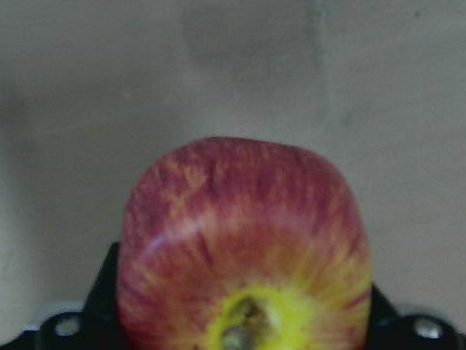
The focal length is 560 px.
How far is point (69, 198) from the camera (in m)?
0.26
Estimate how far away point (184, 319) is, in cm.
11.3
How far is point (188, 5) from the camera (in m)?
0.24
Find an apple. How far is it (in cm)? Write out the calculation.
Location: (245, 260)
Opposite edges: (119, 258), (369, 258)
Span in the image = 369 − 119 = 250 px
Real span ≈ 5.4 cm
Depth = focal length × real span / span in the image = 560 × 5.4 / 250 = 12.1 cm
